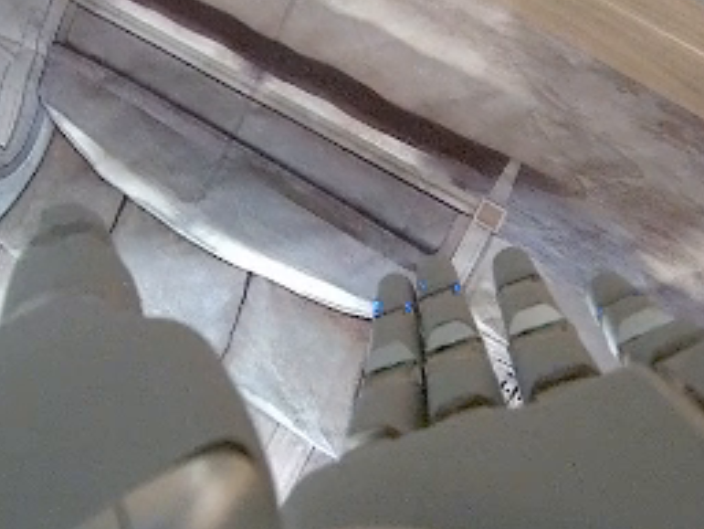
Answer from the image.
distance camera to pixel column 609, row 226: 610 mm
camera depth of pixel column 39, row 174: 823 mm
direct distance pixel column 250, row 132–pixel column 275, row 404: 301 mm
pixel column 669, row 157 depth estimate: 603 mm
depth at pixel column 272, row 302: 726 mm
